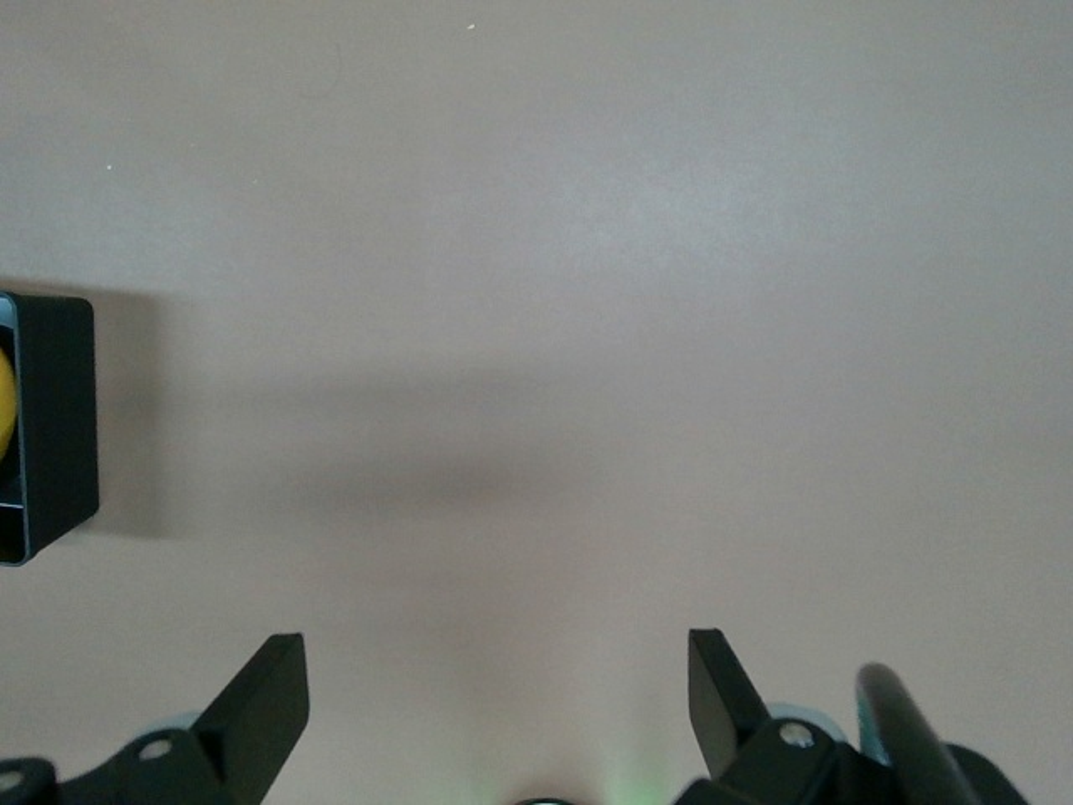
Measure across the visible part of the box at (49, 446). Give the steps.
Physical size: about 22.4 cm
Opposite edges: (49, 296), (49, 544)
Size in pixels = 544 - 296 = 248 px
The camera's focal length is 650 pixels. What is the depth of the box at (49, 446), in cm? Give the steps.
Distance = focal length * physical size / size in pixels = 650 * 22.4 / 248 = 58.7 cm
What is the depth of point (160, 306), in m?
0.626
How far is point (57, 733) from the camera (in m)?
0.726
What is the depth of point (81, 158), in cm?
60.3
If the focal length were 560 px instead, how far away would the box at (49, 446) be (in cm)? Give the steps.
Distance = focal length * physical size / size in pixels = 560 * 22.4 / 248 = 50.6 cm
